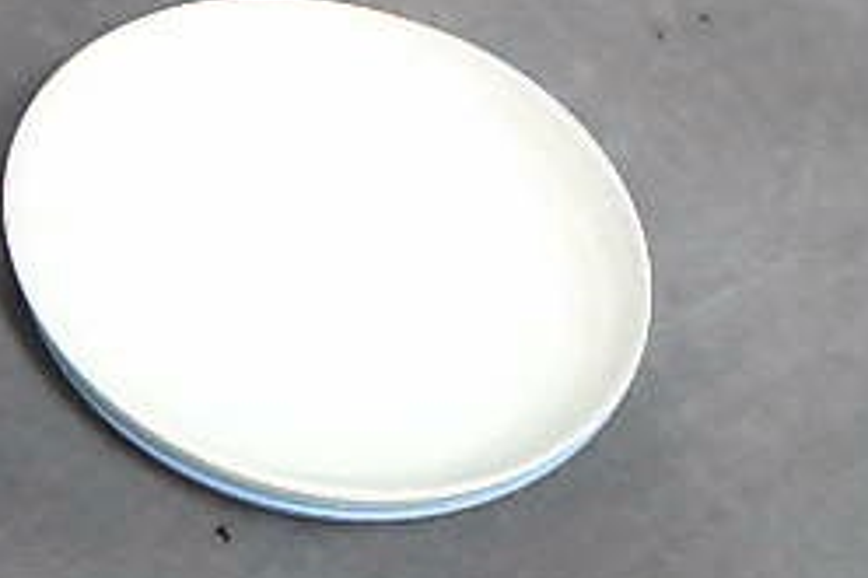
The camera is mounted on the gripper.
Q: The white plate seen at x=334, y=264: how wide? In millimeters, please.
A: 203
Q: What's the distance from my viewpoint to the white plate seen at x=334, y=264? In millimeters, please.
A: 515
